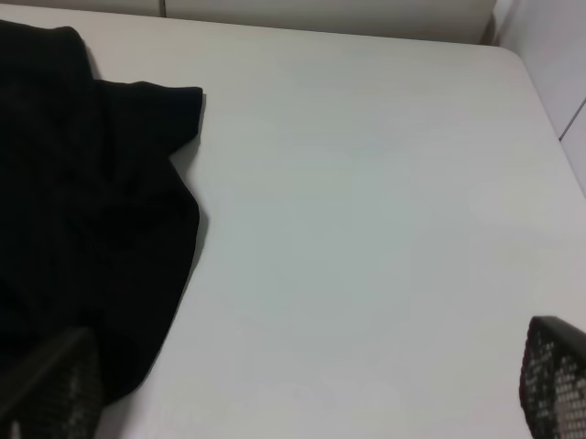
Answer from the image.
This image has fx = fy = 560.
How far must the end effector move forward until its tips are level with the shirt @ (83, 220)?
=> 0.296 m
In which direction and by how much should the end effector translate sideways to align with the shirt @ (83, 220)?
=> Left by 0.153 m
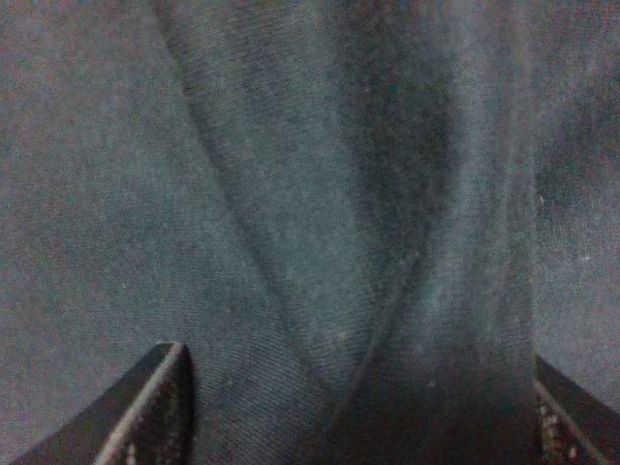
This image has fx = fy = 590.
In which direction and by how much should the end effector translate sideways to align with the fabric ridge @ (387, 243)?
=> Right by 0.011 m
